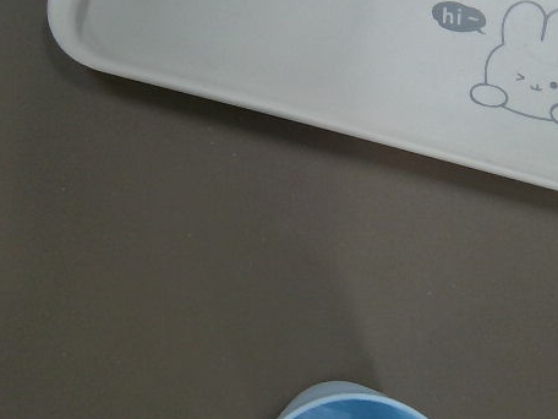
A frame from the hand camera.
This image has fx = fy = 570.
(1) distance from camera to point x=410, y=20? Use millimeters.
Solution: 289 mm
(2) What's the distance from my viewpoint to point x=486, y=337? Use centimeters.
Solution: 26.9 cm
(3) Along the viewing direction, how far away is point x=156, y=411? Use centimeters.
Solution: 26.9 cm
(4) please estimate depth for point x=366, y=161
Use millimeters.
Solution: 281 mm
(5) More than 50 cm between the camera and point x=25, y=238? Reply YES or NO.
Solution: NO
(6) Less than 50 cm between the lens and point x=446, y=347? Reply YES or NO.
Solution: YES
